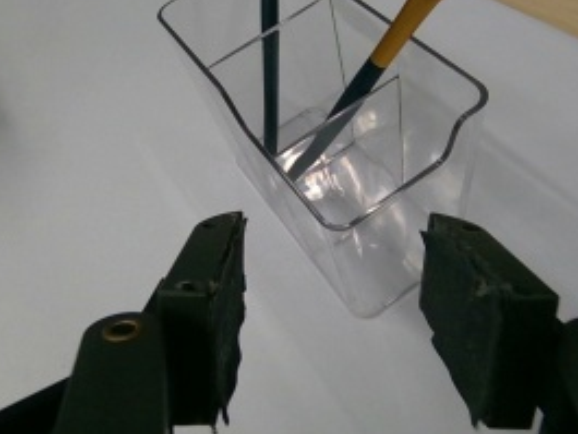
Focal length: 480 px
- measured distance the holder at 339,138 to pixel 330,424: 0.12m.
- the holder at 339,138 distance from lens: 0.18m.
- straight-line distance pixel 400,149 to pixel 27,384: 0.22m.
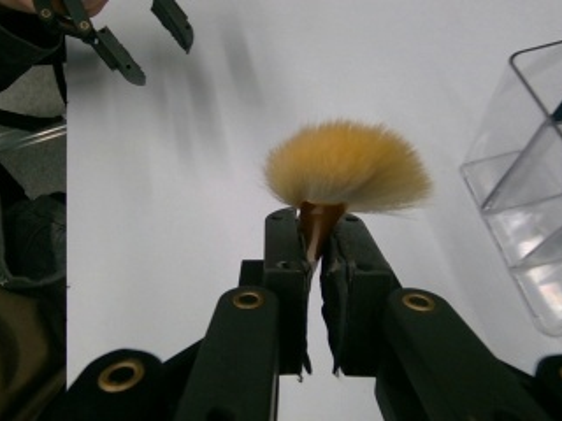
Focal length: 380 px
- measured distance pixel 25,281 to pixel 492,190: 0.40m.
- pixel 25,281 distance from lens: 0.35m.
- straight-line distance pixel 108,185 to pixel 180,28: 0.14m.
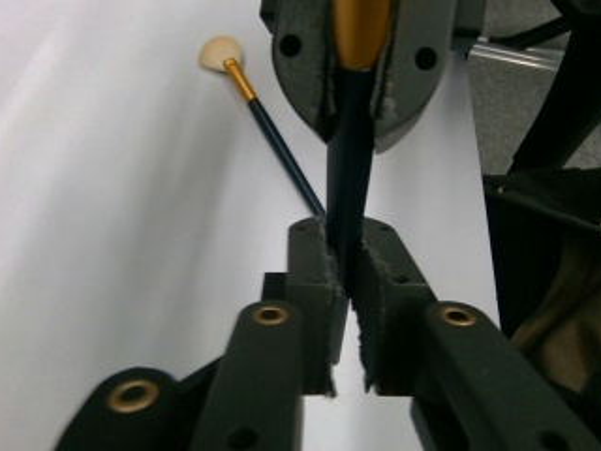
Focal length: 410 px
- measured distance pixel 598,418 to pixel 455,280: 0.16m.
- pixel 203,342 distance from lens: 0.18m.
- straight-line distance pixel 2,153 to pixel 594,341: 0.38m.
